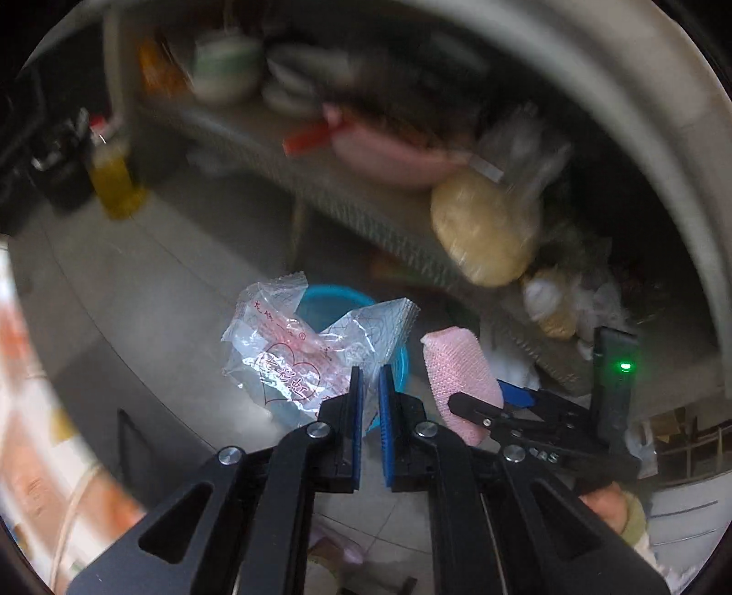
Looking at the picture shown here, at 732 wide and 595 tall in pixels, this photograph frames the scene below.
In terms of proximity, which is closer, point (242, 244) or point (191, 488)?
point (191, 488)

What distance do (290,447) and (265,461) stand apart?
12 mm

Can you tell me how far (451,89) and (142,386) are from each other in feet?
3.19

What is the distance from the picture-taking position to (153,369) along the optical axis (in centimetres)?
52.2

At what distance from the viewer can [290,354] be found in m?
0.19

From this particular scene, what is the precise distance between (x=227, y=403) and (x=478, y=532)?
64.9 cm

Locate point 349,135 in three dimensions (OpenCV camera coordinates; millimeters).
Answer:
(-21, -231, 321)

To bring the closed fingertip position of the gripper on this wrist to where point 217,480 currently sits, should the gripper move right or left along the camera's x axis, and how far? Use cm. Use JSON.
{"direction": "left", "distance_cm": 4.0}

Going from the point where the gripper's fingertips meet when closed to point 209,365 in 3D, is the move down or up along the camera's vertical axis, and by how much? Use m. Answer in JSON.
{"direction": "down", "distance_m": 0.098}

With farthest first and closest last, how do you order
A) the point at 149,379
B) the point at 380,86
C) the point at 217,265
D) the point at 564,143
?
the point at 217,265
the point at 149,379
the point at 380,86
the point at 564,143

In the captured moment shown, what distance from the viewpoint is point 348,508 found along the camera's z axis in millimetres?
545

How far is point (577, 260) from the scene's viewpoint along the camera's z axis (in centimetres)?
43.3

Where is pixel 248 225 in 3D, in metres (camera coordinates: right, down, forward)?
(-0.349, -0.251, 0.764)

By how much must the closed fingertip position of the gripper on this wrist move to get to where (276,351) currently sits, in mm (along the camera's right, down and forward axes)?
(-64, -5, 65)

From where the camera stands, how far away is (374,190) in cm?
41.6

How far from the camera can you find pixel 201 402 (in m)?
0.55

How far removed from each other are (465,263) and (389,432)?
0.34 meters

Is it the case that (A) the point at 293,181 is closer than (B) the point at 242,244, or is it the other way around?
(A) the point at 293,181

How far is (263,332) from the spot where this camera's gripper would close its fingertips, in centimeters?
10.5

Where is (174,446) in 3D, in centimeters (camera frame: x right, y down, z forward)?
(-44.2, 31.6, 48.5)

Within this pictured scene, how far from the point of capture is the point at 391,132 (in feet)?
1.09

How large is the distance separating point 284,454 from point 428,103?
0.53 metres

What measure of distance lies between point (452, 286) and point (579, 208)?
0.41m

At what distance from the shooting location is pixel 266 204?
2.662 feet

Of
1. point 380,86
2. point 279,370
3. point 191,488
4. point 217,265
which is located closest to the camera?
point 191,488

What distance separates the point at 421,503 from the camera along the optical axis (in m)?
0.60
